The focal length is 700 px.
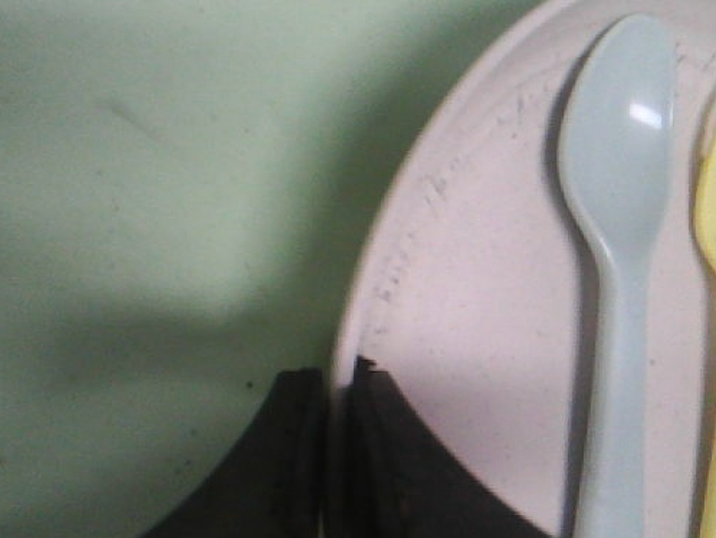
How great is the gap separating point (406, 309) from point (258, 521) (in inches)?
3.04

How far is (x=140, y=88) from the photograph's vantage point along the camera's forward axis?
5.18 inches

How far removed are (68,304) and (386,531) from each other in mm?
72

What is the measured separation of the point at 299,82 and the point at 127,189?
4.7 cm

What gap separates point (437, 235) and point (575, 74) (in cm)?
5.6

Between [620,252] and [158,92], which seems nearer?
[158,92]

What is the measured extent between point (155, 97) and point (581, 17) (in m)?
0.094

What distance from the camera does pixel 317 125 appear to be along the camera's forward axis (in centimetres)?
15.4

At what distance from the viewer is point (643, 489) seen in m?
0.177

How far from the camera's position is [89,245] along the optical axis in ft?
0.404

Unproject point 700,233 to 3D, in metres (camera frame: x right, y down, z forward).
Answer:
(0.090, -0.009, 0.190)

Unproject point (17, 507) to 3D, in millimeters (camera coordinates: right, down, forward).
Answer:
(-54, 38, 112)

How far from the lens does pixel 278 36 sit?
0.151 m

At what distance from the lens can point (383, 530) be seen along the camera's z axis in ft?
0.251

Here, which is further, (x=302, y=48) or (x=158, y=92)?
(x=302, y=48)

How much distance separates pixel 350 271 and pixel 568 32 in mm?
72

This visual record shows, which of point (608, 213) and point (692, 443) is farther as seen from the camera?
point (692, 443)

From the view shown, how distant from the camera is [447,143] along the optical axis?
14.8 centimetres

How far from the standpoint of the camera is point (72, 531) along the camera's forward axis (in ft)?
0.382

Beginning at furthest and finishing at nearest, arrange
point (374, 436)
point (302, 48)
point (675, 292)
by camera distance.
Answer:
point (675, 292), point (302, 48), point (374, 436)

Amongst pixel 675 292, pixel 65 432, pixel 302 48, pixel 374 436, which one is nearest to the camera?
pixel 374 436

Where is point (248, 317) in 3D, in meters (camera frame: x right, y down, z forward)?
(-0.022, 0.010, 0.139)

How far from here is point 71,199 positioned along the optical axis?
0.400 feet
